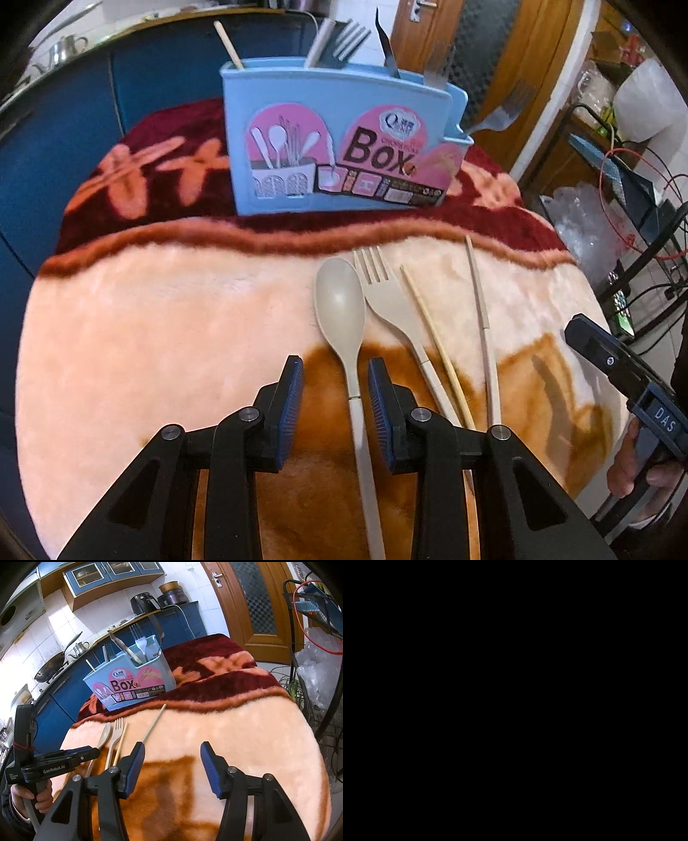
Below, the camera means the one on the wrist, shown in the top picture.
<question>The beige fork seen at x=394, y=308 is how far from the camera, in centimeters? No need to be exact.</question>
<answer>Estimated at 16 cm.</answer>
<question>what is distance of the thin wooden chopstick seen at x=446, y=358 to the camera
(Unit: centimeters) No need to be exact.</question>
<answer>Roughly 14 cm.</answer>
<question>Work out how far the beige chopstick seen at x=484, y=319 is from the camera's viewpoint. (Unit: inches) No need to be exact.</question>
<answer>Estimated at 6 in.</answer>
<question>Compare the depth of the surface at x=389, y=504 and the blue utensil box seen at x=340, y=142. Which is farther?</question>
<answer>It would be the blue utensil box seen at x=340, y=142.</answer>
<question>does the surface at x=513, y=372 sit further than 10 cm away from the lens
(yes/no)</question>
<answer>yes</answer>
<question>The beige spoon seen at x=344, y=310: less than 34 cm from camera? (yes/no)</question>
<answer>yes</answer>
